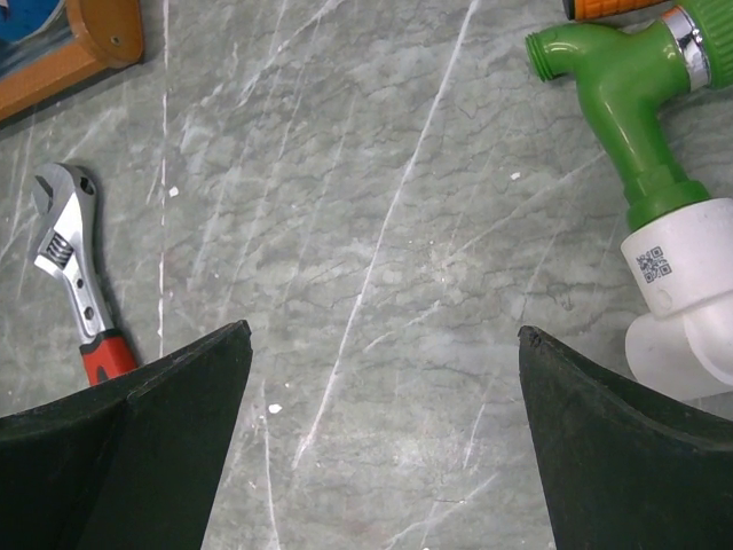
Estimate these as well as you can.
Query: Which border of the image, right or left, is nearer to the red handle?
Result: Left
Query: After turning this image 90 degrees to the left, is the red handle in the top or bottom half?
Result: Bottom
